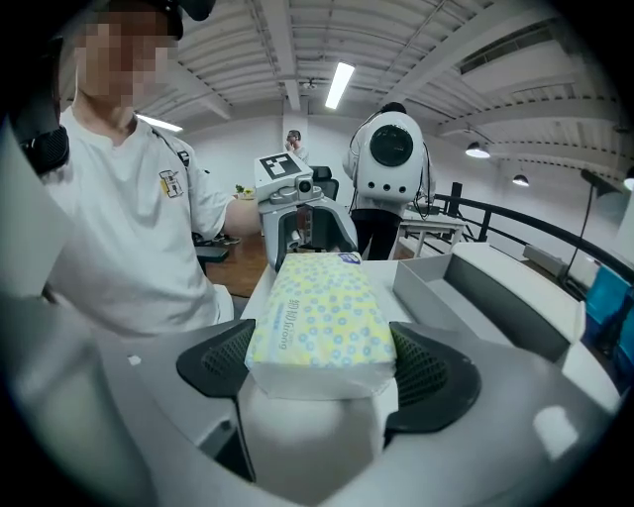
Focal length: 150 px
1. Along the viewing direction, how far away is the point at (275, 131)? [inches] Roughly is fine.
Somewhere near 114 inches.
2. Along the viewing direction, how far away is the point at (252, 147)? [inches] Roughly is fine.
Somewhere near 118 inches.
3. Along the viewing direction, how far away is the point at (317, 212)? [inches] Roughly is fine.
Somewhere near 9 inches.
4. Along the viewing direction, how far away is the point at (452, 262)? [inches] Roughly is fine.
Somewhere near 10 inches.
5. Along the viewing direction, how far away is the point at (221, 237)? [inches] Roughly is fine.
Somewhere near 106 inches.
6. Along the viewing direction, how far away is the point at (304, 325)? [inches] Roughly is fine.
Somewhere near 3 inches.
